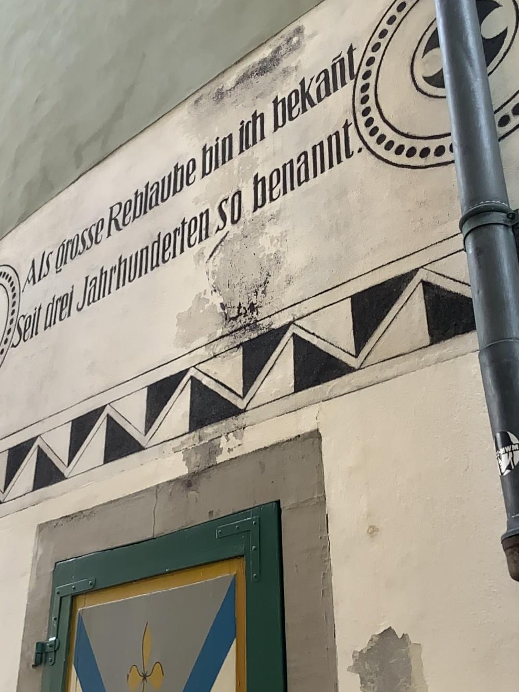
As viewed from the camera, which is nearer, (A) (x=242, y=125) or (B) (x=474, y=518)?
(B) (x=474, y=518)

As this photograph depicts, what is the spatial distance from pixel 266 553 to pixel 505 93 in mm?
1227

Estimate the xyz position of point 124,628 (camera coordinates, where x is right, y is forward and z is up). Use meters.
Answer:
(-0.37, 2.31, -0.76)

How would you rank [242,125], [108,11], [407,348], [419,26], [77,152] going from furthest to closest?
[108,11] > [77,152] > [242,125] > [419,26] > [407,348]

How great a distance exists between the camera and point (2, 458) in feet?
10.2

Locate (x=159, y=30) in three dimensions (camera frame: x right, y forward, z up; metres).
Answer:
(-0.42, 3.46, 1.33)

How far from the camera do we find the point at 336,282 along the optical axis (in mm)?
2163

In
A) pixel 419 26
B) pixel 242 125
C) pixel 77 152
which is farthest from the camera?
pixel 77 152

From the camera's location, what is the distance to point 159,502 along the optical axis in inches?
94.5

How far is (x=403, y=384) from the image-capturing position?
74.9 inches

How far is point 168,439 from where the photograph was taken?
2.46 metres

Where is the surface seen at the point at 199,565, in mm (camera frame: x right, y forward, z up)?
(-155, 2189, -562)

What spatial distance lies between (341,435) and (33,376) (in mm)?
1574

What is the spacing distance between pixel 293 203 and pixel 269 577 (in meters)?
1.03

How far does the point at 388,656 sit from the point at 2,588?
1586mm

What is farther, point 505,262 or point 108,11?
point 108,11

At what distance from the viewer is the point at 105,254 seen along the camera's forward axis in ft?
10.1

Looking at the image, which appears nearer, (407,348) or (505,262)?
(505,262)

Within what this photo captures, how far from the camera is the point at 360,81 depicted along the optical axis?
2372 mm

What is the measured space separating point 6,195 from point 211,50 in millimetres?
1512

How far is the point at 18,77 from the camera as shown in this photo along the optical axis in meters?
4.81

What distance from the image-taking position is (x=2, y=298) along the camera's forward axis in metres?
3.59

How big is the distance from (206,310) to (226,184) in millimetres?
444
